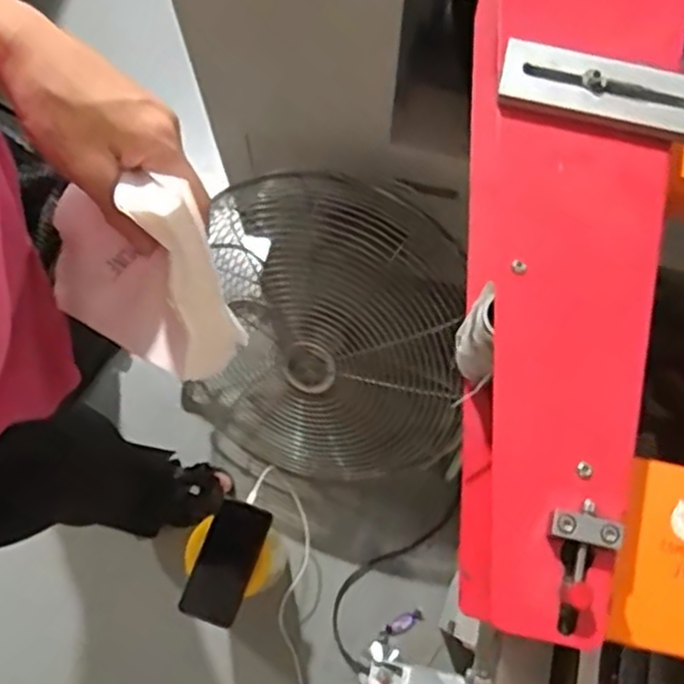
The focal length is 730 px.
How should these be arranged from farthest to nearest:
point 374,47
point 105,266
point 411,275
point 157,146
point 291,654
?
1. point 291,654
2. point 411,275
3. point 374,47
4. point 105,266
5. point 157,146

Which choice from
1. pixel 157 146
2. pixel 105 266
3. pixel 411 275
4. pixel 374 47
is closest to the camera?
pixel 157 146

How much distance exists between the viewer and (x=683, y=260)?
3.376 feet

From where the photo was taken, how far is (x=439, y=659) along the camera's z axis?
1183 millimetres

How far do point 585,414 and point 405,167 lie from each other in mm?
609

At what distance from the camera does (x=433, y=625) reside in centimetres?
120.7

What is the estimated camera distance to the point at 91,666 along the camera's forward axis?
47.04 inches

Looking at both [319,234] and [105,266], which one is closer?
[105,266]

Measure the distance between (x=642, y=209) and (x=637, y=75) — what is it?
0.098 meters

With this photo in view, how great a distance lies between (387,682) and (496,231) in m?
0.862

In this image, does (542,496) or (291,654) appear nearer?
(542,496)

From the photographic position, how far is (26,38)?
1.205 ft

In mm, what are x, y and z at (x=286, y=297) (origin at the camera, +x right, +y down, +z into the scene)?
(-75, -60, 1003)

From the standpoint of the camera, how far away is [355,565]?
4.094 feet

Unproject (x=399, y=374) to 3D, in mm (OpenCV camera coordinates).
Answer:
(78, 44, 979)

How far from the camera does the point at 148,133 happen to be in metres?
0.381

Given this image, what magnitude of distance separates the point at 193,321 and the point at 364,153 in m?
0.602

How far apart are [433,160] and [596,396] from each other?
580 mm

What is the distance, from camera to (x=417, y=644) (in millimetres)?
1202

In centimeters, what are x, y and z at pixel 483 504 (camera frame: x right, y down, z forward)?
(10.3, 11.8, 51.9)

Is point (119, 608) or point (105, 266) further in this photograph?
point (119, 608)

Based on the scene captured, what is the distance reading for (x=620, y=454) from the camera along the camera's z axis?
1.363ft

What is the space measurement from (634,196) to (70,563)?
3.545 ft
